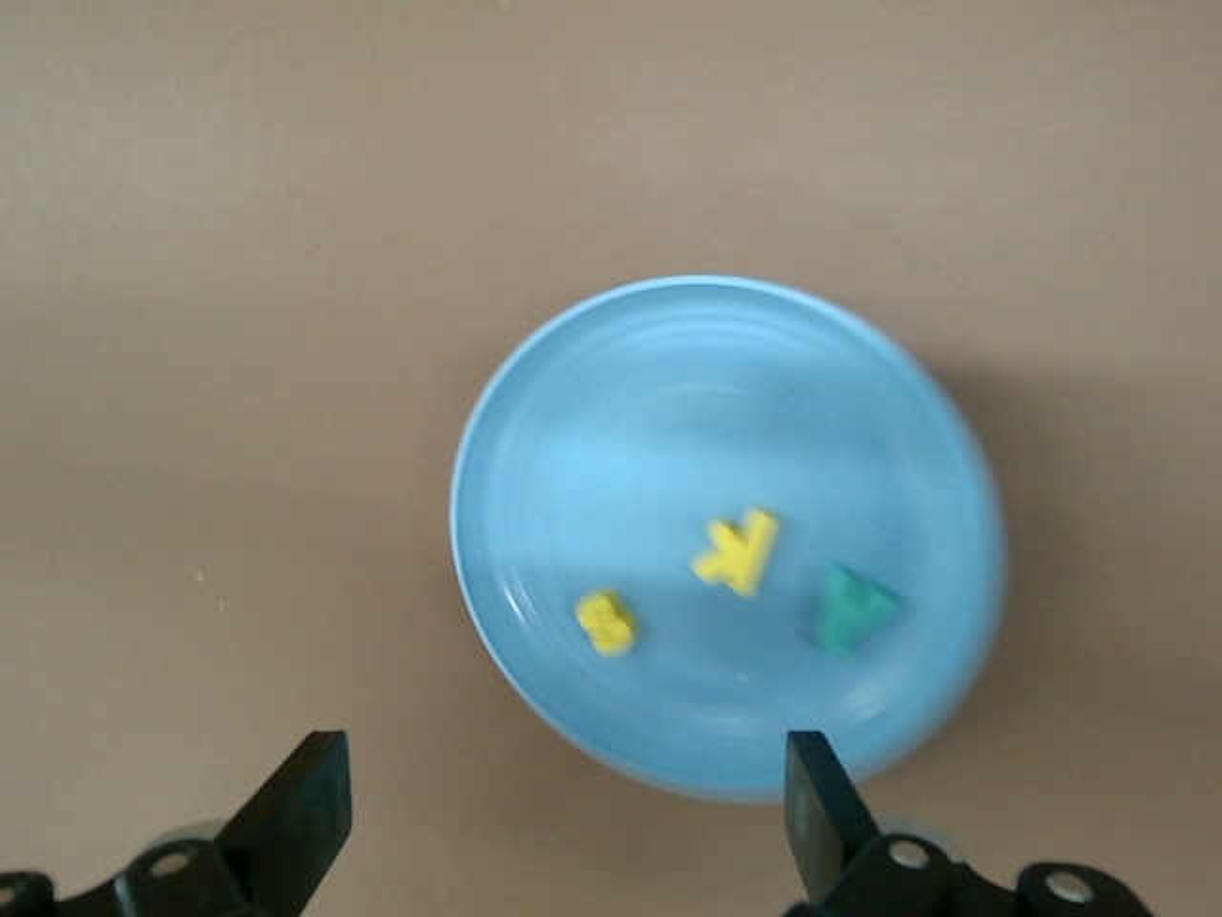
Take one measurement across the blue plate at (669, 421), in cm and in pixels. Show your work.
True size: about 19.7 cm
Opposite edges: (727, 277), (727, 795)
Apparent size = 795 - 277 = 518 px
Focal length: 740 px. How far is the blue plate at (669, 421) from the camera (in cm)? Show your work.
Depth = focal length * true size / apparent size = 740 * 19.7 / 518 = 28.1 cm
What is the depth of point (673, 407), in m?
0.28
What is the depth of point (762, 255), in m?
0.26
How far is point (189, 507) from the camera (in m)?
0.36
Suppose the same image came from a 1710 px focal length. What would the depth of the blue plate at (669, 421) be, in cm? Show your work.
Depth = focal length * true size / apparent size = 1710 * 19.7 / 518 = 65.0 cm
